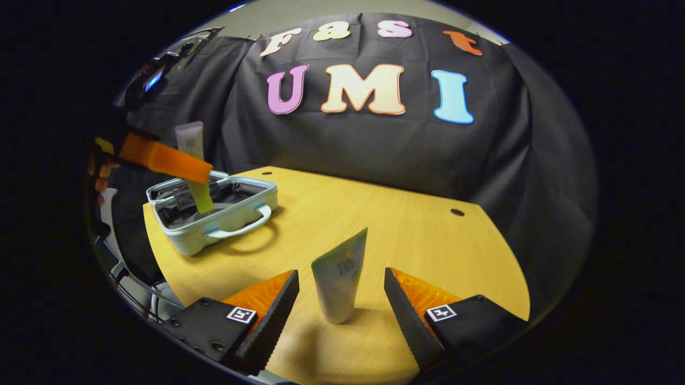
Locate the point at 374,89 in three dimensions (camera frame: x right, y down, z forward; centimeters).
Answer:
(13.5, -52.5, 59.6)

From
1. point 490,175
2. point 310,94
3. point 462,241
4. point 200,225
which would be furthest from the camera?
point 310,94

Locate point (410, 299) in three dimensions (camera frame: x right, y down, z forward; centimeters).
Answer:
(4.6, 7.9, 9.0)

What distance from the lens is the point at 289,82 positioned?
689 millimetres

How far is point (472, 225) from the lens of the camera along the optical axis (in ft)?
1.450

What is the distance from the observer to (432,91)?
1.722 ft

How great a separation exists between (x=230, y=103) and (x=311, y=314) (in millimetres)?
1353

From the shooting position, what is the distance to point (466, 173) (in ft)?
1.941

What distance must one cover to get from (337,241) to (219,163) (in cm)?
102.8

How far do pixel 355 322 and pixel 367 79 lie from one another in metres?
0.889

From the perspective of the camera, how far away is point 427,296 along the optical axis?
90 millimetres

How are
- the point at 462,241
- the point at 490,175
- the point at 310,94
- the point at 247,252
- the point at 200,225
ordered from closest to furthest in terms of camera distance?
the point at 200,225 < the point at 247,252 < the point at 462,241 < the point at 490,175 < the point at 310,94

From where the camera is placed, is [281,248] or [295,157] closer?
[281,248]

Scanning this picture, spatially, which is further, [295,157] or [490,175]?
[295,157]

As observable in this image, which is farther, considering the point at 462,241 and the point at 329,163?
the point at 329,163

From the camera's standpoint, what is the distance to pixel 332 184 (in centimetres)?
71.8

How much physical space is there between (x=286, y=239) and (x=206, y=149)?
37.88 inches

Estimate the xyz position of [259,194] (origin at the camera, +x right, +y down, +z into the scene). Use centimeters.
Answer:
(-20.2, -0.6, 38.0)

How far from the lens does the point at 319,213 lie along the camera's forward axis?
48.9 centimetres

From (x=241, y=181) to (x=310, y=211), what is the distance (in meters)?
0.261

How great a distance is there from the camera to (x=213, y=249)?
27.2 centimetres

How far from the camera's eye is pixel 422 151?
0.632 m

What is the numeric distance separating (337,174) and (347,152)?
0.130 m
